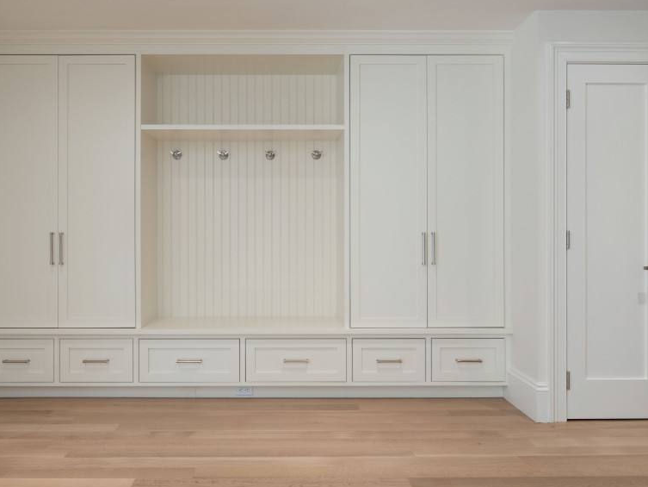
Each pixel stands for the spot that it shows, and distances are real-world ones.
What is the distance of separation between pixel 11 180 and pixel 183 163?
1193 millimetres

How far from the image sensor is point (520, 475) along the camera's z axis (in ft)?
7.81

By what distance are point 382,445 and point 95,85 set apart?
2.92m

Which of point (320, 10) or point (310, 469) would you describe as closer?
point (310, 469)

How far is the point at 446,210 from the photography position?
3464 mm

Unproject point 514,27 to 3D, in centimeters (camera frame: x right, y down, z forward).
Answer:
(125, -143, 342)

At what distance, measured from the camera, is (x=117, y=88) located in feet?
10.8

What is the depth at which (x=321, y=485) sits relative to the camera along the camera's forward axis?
222cm

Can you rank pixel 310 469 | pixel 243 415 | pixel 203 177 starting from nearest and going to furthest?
1. pixel 310 469
2. pixel 243 415
3. pixel 203 177

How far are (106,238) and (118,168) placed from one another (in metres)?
0.48

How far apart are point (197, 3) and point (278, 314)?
2239 mm

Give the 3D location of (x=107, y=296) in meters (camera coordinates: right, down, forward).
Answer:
(-1.49, 0.36, 3.27)

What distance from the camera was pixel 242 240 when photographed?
3.84 meters

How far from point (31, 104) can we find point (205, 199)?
1346mm

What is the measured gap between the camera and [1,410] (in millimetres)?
3030

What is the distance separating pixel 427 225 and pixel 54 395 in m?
2.85

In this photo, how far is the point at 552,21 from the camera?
316 cm

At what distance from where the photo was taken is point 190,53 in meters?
3.35

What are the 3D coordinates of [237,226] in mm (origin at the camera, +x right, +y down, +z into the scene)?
(-687, -135, 3835)

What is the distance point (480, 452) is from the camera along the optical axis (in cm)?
263

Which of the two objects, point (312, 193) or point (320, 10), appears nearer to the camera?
point (320, 10)

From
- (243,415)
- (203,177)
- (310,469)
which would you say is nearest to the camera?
(310,469)

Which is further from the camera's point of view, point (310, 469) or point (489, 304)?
point (489, 304)
